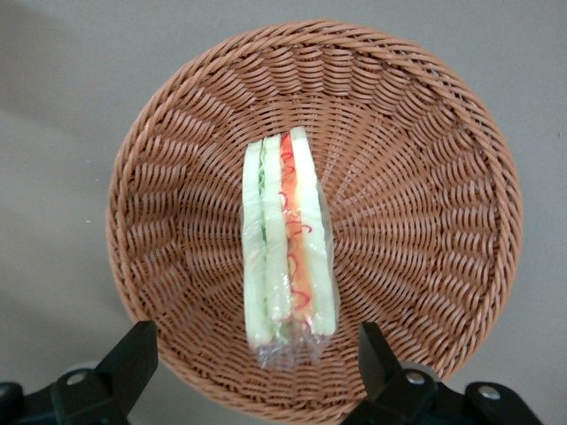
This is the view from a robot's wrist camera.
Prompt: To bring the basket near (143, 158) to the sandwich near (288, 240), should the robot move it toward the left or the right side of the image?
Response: right

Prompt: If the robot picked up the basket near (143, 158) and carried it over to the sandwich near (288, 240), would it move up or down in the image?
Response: down

